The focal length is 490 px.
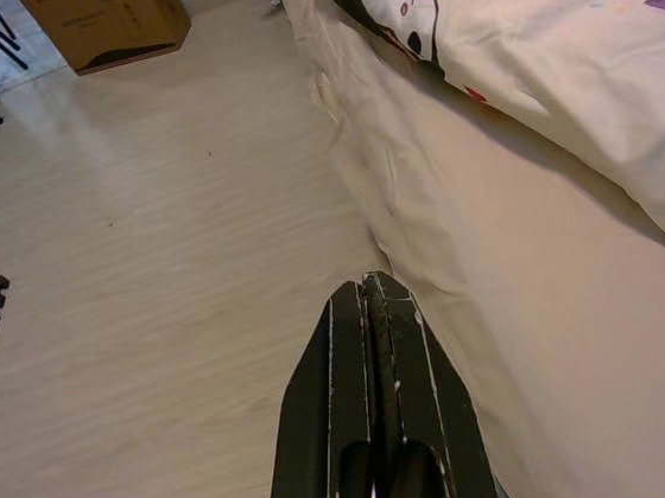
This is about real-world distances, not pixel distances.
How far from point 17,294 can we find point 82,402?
34.9cm

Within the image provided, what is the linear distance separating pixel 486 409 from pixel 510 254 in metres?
0.102

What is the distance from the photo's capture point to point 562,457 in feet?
0.839

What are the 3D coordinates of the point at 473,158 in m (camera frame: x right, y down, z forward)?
(0.110, -0.071, 0.376)

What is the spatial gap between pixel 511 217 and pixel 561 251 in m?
0.041

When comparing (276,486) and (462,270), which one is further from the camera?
(462,270)

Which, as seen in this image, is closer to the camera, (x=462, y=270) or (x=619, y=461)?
(x=619, y=461)

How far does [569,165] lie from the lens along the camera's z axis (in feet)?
1.136

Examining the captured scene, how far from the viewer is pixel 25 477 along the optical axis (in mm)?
782

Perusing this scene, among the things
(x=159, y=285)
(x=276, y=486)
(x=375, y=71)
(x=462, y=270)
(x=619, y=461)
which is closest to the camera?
(x=276, y=486)

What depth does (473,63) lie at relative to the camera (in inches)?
13.56

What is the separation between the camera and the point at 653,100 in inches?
10.40

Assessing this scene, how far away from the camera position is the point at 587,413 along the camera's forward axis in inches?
10.17

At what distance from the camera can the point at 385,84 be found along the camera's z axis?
17.88 inches

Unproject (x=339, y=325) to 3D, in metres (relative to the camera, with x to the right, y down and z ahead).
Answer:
(0.001, 0.013, 0.086)

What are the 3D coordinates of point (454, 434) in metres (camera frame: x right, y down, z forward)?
(0.017, 0.026, 0.067)

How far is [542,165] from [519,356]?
0.148 metres

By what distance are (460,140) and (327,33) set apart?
25.0 centimetres

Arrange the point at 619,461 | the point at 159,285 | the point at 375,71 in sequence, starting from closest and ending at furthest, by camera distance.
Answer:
the point at 619,461
the point at 375,71
the point at 159,285

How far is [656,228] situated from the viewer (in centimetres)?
30.2

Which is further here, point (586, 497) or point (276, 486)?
point (586, 497)

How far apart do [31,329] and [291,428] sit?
3.484 ft

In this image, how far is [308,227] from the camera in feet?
3.029
